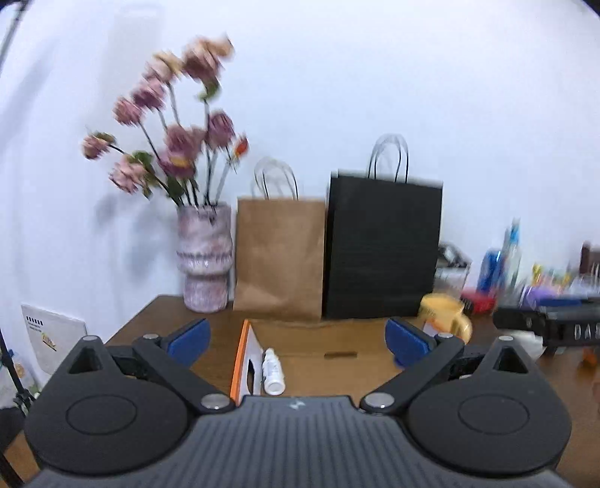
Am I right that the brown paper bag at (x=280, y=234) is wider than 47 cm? Nope
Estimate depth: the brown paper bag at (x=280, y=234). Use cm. ~63.6 cm
